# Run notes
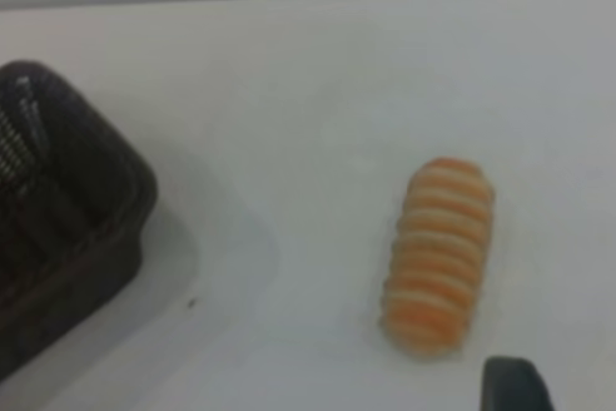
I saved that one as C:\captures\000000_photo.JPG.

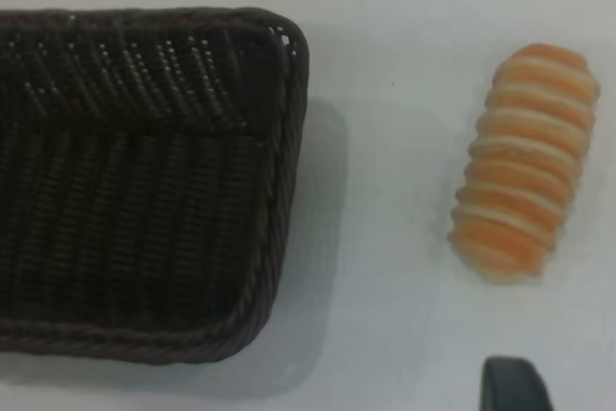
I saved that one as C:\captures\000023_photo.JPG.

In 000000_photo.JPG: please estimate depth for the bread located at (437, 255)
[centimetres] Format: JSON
{"result_cm": 48.2}
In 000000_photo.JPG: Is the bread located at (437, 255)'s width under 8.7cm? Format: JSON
{"result": true}
